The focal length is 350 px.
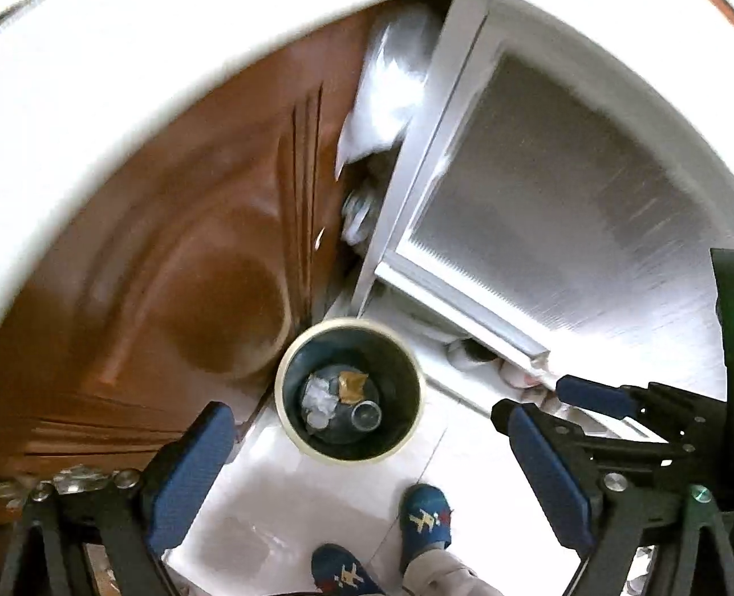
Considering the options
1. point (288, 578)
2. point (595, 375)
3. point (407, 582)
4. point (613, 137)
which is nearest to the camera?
point (613, 137)

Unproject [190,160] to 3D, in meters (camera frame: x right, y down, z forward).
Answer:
(-0.072, -0.057, 0.124)

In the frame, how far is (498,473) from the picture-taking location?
0.720 meters

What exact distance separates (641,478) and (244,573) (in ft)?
2.625

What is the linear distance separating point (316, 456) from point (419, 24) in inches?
20.76

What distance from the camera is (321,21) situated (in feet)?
0.367

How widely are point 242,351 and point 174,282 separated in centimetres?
20.6

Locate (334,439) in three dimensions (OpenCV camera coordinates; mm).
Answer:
(-68, 294, 688)

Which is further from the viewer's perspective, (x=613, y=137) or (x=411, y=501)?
(x=411, y=501)

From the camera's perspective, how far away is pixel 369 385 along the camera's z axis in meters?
0.743

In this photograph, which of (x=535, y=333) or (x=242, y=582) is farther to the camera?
(x=242, y=582)

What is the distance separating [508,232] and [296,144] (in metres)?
0.205

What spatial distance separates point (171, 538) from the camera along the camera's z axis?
0.063m

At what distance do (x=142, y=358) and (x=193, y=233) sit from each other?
0.082 metres

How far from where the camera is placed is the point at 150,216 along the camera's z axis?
0.121 m

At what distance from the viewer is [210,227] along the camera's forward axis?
0.178m

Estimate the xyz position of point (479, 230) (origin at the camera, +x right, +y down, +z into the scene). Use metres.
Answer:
(0.109, -0.066, 0.326)

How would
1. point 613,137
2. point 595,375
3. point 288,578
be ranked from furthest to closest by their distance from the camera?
point 288,578
point 595,375
point 613,137

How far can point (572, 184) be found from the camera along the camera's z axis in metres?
0.222

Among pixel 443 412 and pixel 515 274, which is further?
pixel 443 412

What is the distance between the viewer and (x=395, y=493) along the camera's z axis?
678mm

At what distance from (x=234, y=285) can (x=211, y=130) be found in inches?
6.02

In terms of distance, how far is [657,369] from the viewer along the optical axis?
31.0 centimetres
